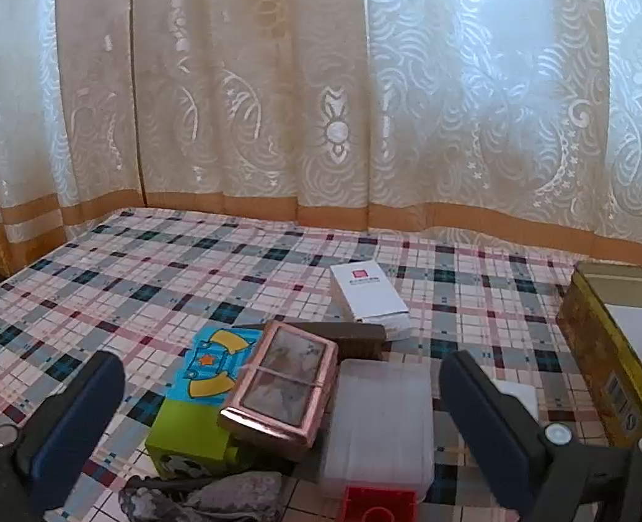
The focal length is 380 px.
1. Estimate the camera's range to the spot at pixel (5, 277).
60.9 cm
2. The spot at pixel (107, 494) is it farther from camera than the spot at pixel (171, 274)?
no
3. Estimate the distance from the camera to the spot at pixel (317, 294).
32.2 cm
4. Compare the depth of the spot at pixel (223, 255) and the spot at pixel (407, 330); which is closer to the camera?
the spot at pixel (407, 330)
